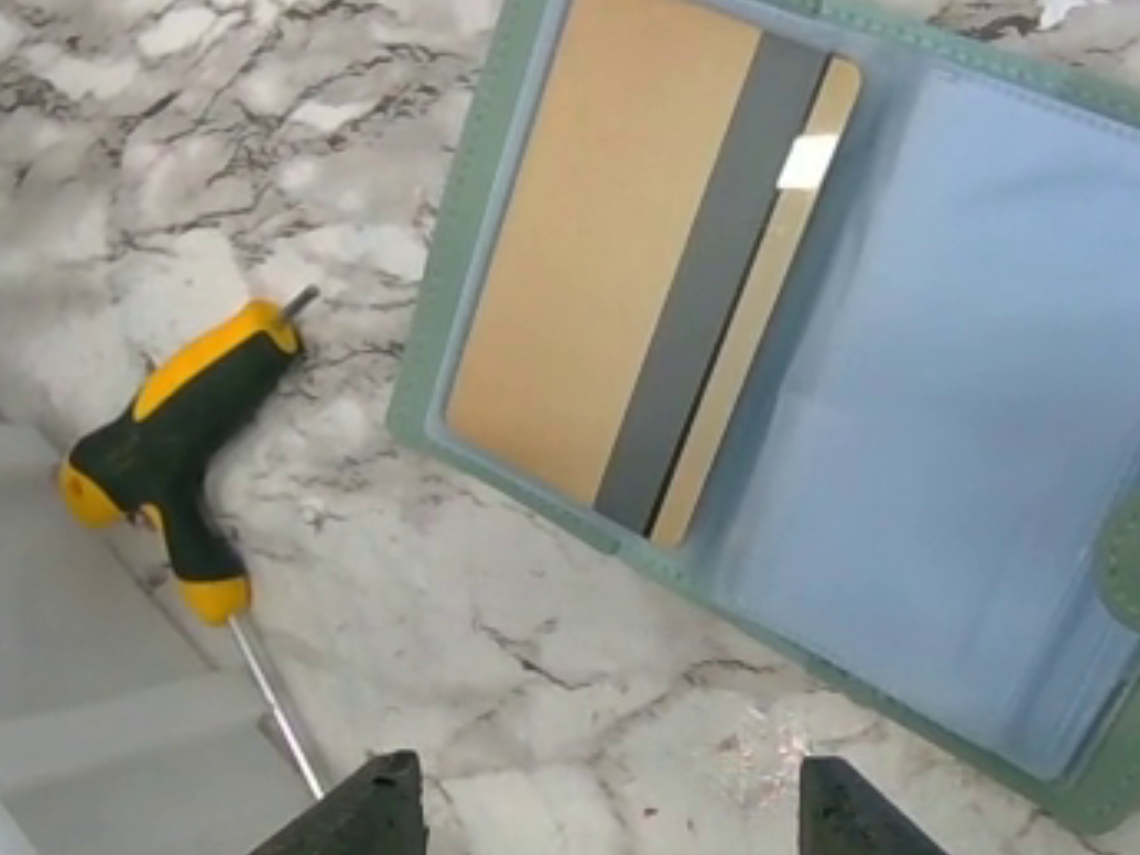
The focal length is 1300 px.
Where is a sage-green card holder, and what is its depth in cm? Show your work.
Position in the image: (953, 358)
Edge pixels: (810, 667), (1017, 57)
Size in pixels = √((1017 − 810)² + (667 − 57)²) = 644 px
Actual size ≈ 10.2 cm
Depth = focal length × actual size ÷ size in pixels = 1300 × 10.2 ÷ 644 = 20.6 cm
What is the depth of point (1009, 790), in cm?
21.9
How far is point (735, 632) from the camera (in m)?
0.240
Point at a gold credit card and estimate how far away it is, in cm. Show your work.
Position in the image: (688, 127)
Edge pixels: (546, 484), (726, 15)
Size in pixels = √((726 − 546)² + (484 − 15)²) = 502 px
Actual size ≈ 8.5 cm
Depth = focal length × actual size ÷ size in pixels = 1300 × 8.5 ÷ 502 = 22.0 cm
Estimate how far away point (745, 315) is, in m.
0.216
